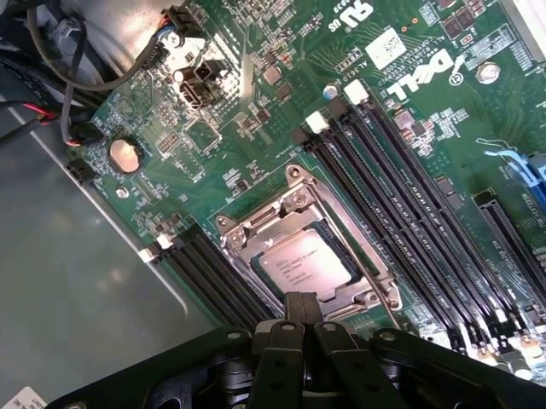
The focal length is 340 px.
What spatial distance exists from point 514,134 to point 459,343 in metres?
0.113

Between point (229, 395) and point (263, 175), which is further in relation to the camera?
point (263, 175)

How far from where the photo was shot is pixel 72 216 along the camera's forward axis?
201 mm

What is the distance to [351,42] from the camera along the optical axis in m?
0.143

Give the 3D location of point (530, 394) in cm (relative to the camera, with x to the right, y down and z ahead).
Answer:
(5.7, 4.1, 7.3)

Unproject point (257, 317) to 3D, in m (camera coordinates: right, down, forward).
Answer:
(-0.010, 0.072, 0.222)

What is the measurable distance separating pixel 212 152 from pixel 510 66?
0.459 ft

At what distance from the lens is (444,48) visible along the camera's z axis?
134mm

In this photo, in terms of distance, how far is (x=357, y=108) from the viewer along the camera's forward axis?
0.141 m

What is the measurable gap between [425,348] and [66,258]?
18.3cm

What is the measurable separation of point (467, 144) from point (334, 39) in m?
0.074

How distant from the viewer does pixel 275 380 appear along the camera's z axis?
7.8cm

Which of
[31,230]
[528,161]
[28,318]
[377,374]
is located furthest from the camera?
[31,230]

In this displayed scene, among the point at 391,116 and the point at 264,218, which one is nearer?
the point at 391,116

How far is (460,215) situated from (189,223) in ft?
0.492

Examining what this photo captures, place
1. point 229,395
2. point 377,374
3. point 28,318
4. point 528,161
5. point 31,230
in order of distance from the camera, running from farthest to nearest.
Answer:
point 31,230, point 28,318, point 528,161, point 229,395, point 377,374

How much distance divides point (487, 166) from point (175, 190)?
16.3 centimetres

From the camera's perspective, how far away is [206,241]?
0.207 m

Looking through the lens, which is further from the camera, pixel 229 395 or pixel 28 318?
pixel 28 318

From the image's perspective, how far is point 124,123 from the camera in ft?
0.633

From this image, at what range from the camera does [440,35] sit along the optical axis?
13.3cm

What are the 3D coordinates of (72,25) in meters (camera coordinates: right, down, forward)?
(-0.114, -0.105, 0.190)

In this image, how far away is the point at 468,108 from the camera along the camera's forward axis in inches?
5.53
